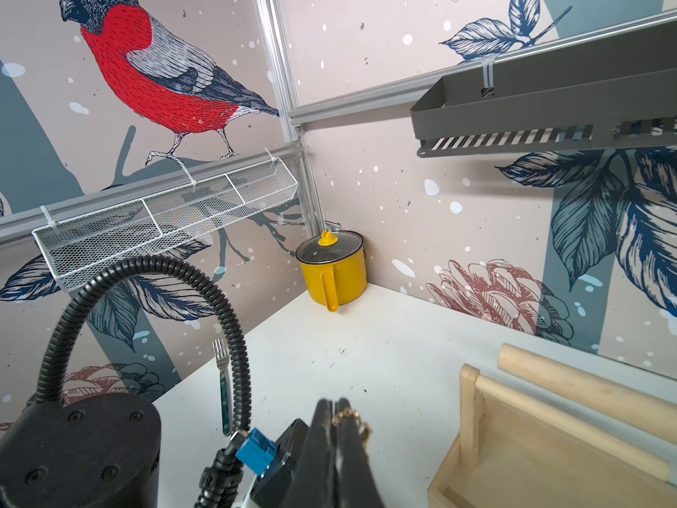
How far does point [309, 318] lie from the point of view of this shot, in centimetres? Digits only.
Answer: 67.6
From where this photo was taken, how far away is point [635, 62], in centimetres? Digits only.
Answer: 30.7
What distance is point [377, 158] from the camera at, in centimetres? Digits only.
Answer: 63.6
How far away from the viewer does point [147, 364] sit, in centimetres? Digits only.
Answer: 58.8
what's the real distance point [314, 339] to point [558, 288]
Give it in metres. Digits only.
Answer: 0.460
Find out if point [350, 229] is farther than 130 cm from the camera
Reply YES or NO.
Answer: NO
